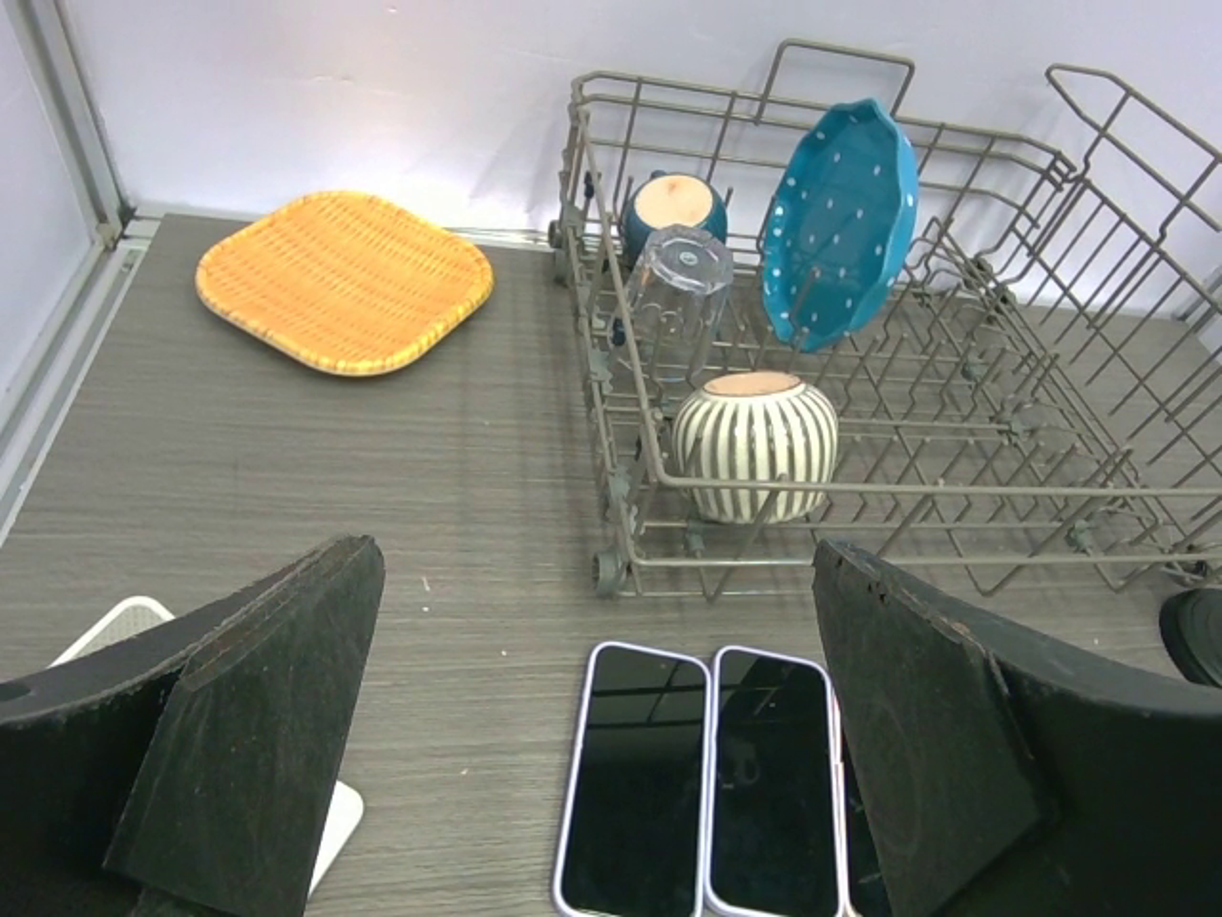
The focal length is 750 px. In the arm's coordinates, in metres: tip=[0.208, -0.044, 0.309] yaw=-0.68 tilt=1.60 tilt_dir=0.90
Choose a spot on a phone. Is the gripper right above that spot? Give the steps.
Phone: at (634, 803)
Spot straight below the gripper: (489, 891)
Offset right in the image ≈ 0.072 m
Offset up in the image ≈ 0.043 m
Image right, in the arm's axes = (cos(yaw), sin(yaw)) = (cos(-0.68), sin(-0.68)) = (0.778, -0.629)
Image up, in the arm's axes = (-sin(yaw), cos(yaw)) = (0.629, 0.778)
Move = offset right · image right + offset up · image up = 0.072 · (0.778, -0.629) + 0.043 · (0.629, 0.778) = (0.083, -0.012) m
New position = tip + move = (0.208, -0.044) + (0.083, -0.012) = (0.291, -0.056) m
Distance to move = √(0.083² + (-0.012)²) = 0.084 m
Lined up (within 0.02 m)? 0.084 ≥ 0.02, so no
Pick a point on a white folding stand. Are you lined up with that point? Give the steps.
White folding stand: at (138, 612)
Spot straight below the gripper: (489, 891)
Offset right in the image ≈ -0.158 m
Offset up in the image ≈ 0.070 m
Image right, in the arm's axes = (cos(yaw), sin(yaw)) = (cos(-0.68), sin(-0.68)) = (0.778, -0.629)
Image up, in the arm's axes = (-sin(yaw), cos(yaw)) = (0.629, 0.778)
Move = offset right · image right + offset up · image up = -0.158 · (0.778, -0.629) + 0.070 · (0.629, 0.778) = (-0.079, 0.154) m
New position = tip + move = (0.208, -0.044) + (-0.079, 0.154) = (0.129, 0.110) m
Distance to move = √((-0.079)² + 0.154²) = 0.173 m
Lined up (within 0.02 m)? 0.173 ≥ 0.02, so no
